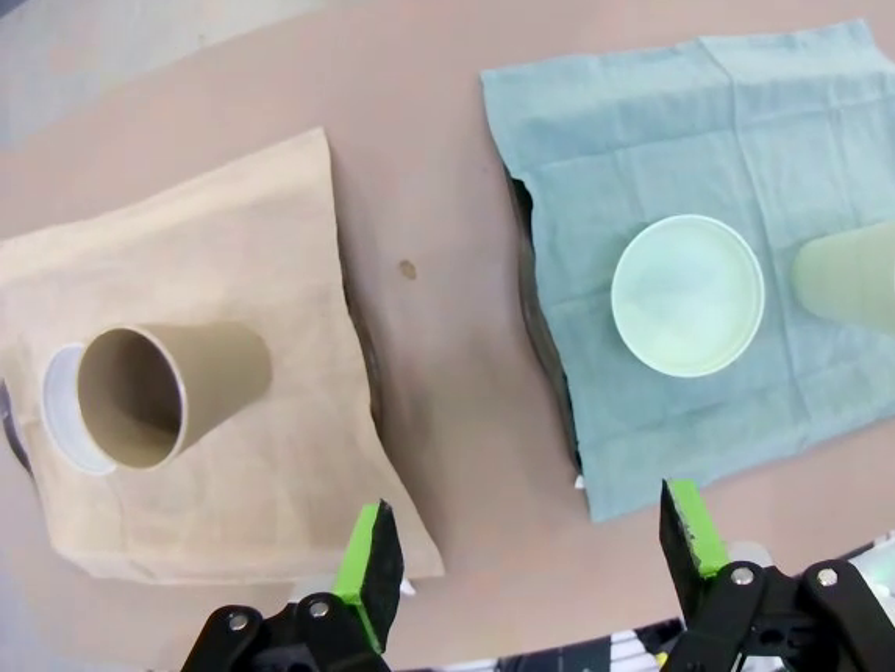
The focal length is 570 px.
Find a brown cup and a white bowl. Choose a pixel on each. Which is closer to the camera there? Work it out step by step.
Brown cup: pixel (153, 383), depth: about 33.5 cm
White bowl: pixel (689, 280), depth: about 39.5 cm
Comparison: 33.5 < 39.5
Closer: brown cup
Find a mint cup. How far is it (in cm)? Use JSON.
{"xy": [877, 277], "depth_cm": 27.7}
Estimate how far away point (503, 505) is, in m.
0.443
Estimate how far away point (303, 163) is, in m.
0.408
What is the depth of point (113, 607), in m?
0.413
